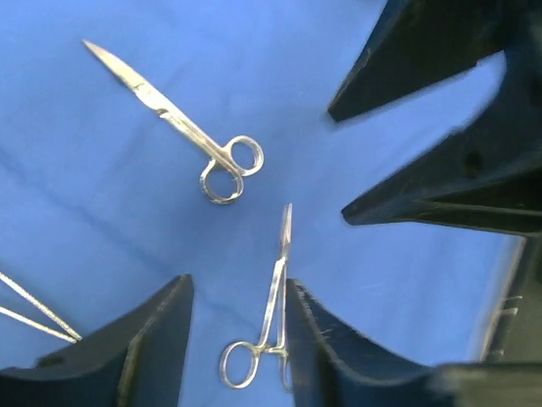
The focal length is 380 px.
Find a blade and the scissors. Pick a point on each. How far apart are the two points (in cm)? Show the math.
Blade: at (127, 75), depth ≈ 24.0 cm
Scissors: at (221, 155), depth ≈ 25.8 cm
Offset across the image ≈ 7.5 cm
Depth offset = 25.8 − 24.0 = 1.8 cm
Total distance = √(offset across the image² + depth offset²) = √(7.5² + 1.8²) = 7.7 cm
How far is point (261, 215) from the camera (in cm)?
26.3
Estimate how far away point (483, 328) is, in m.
0.333
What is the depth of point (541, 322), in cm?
36.2
